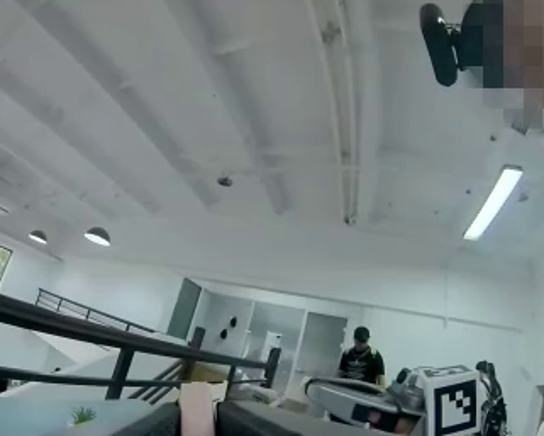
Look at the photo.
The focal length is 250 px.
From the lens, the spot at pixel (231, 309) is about 18.6 feet away.
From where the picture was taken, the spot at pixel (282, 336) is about 17.2 feet away.
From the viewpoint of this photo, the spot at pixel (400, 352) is 10.7 feet away.
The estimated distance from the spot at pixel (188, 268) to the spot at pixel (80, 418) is 15.0 feet.
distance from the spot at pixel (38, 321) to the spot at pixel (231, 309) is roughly 17.9 feet
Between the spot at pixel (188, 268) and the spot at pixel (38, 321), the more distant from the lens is the spot at pixel (188, 268).
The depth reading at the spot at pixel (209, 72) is 8.2 feet.
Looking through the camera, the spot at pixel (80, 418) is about 1.1 feet away.
